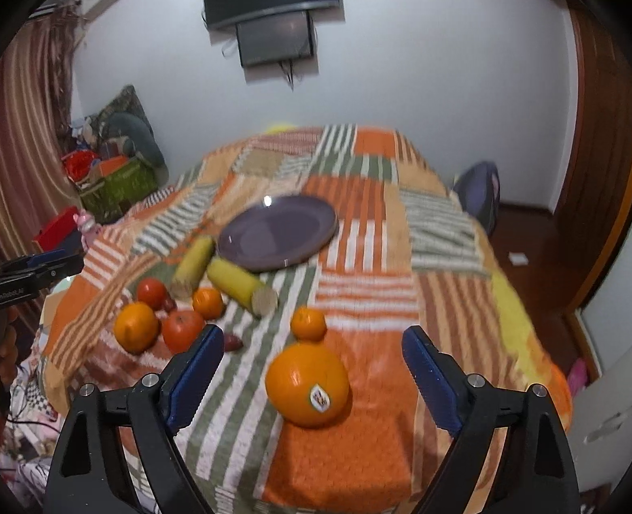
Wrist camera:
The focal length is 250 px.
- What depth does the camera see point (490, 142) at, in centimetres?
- About 117.8 centimetres
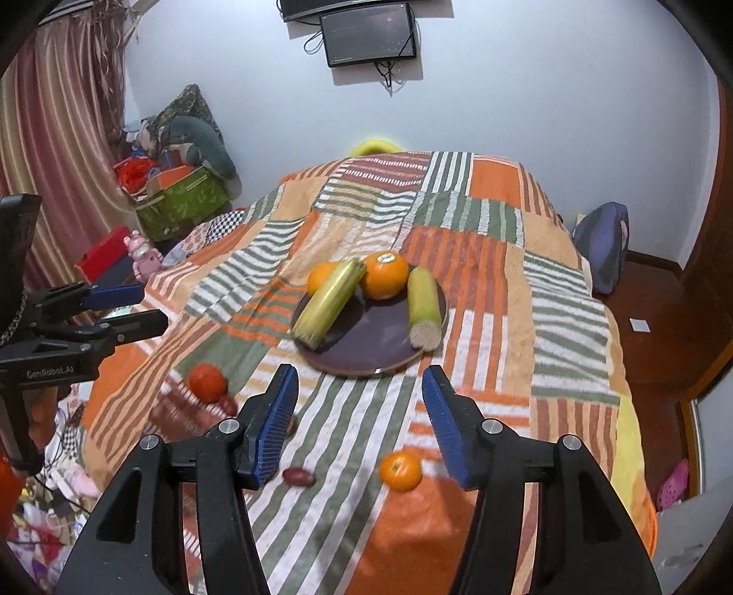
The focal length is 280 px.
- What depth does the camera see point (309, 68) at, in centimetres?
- About 97.9 centimetres
